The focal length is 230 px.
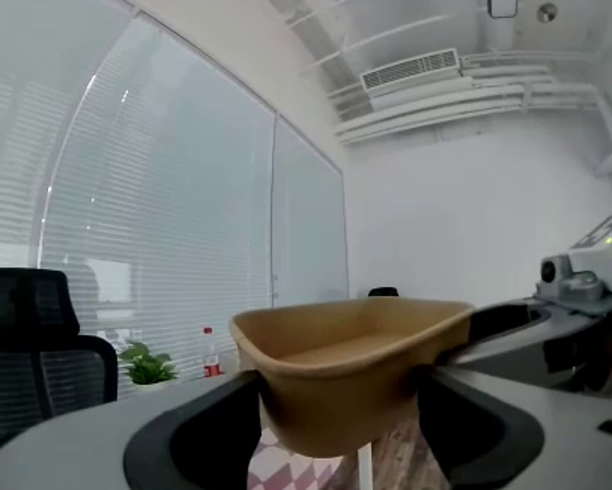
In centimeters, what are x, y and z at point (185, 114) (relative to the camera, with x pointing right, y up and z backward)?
(-58.5, 62.1, -97.8)

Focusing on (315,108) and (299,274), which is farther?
(315,108)

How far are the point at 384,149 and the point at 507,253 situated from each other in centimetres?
177.3

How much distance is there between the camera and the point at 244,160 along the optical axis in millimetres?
1279

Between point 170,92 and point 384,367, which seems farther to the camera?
point 170,92

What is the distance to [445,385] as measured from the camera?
5.7 centimetres

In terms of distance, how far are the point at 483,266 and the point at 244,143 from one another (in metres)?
2.20

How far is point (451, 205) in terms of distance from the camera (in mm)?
1974

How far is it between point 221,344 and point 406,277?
70.65 inches

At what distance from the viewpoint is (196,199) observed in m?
1.01

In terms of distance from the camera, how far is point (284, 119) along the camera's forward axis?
163.9 cm

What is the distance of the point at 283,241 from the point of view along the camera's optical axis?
1472 mm

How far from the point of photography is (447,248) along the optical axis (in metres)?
1.93

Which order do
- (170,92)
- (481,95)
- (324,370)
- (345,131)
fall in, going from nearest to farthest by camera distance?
(324,370) → (170,92) → (481,95) → (345,131)

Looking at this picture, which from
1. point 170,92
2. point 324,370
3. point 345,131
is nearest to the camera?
point 324,370

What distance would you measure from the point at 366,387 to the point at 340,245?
2.11 metres

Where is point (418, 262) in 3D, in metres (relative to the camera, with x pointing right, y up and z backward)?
(1.112, -0.161, -2.056)

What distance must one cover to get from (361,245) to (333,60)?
2107 mm

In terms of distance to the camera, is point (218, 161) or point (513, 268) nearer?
point (218, 161)

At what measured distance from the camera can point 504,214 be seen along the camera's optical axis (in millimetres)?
1675

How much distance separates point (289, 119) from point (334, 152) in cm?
75.5

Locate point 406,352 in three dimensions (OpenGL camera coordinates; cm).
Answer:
(4.0, -4.4, -8.0)

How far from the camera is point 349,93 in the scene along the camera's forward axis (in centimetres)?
230.8
